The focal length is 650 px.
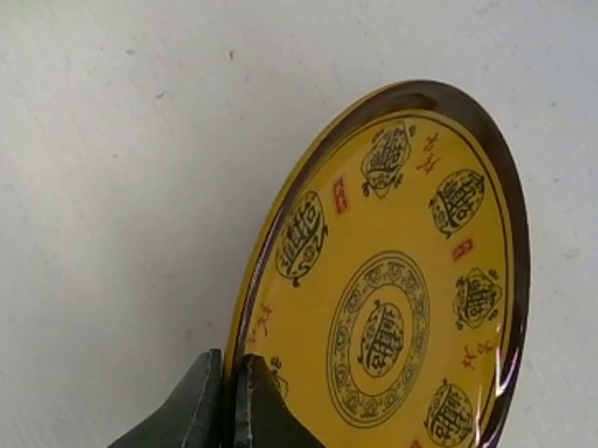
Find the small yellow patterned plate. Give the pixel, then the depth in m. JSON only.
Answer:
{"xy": [391, 308], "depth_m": 0.184}

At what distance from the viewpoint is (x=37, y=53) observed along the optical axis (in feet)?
0.887

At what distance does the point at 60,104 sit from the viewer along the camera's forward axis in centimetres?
26.6

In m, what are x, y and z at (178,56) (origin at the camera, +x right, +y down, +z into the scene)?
(-0.051, -0.070, 0.280)

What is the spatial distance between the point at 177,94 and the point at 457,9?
135mm

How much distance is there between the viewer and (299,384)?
161 millimetres

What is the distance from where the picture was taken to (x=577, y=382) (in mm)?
270

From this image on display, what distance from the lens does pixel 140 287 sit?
251mm

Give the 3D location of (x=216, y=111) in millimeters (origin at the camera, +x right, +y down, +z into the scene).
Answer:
(-35, -47, 277)

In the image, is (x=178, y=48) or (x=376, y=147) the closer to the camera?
(x=376, y=147)

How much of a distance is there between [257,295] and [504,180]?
3.82 inches

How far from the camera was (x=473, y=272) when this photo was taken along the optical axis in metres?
0.204

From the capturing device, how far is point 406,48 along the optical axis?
11.83 inches

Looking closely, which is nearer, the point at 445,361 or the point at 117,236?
the point at 445,361

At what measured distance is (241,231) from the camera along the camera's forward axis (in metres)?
0.264

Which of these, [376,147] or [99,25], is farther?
[99,25]

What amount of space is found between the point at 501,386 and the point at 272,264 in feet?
0.323
